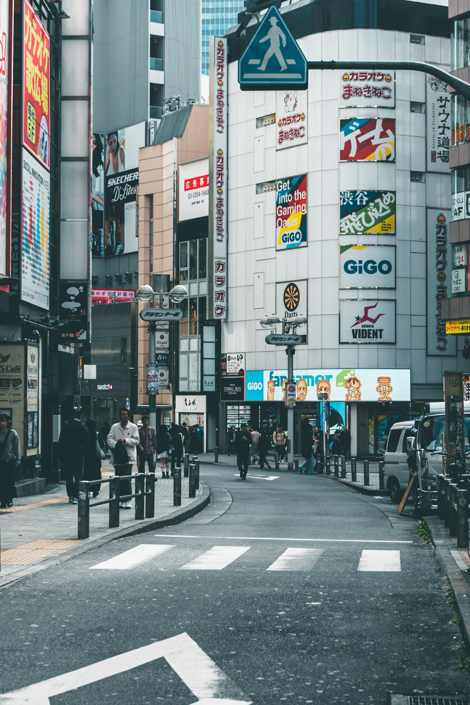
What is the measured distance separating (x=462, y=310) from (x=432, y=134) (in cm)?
1219

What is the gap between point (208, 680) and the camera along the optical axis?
746 centimetres

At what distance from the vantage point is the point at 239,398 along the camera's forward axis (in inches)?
2587

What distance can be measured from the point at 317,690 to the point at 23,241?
20.7 metres

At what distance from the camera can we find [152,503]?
1955cm

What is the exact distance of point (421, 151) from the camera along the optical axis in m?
60.5

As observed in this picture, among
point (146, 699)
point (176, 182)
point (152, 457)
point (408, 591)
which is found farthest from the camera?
point (176, 182)

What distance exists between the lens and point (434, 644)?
28.6 feet

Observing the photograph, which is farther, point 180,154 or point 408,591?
point 180,154

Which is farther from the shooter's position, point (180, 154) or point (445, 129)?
point (180, 154)

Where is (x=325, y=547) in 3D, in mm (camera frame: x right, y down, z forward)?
(1236, 2668, 15976)

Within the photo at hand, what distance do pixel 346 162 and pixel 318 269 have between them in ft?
18.7

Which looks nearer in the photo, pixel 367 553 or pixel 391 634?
pixel 391 634

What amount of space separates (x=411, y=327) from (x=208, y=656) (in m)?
52.9

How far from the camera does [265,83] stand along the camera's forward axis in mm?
10868

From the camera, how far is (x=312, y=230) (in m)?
61.1

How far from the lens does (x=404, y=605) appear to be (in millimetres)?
10544

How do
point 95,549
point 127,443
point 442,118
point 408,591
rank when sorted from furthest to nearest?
point 442,118
point 127,443
point 95,549
point 408,591

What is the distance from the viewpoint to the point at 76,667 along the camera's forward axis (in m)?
7.86

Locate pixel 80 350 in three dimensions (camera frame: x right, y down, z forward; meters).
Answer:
(-5.77, -0.08, 43.78)

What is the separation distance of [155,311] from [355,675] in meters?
18.2

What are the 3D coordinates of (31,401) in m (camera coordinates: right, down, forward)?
(-4.81, 1.15, 27.69)

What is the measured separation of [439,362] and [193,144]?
2677 centimetres
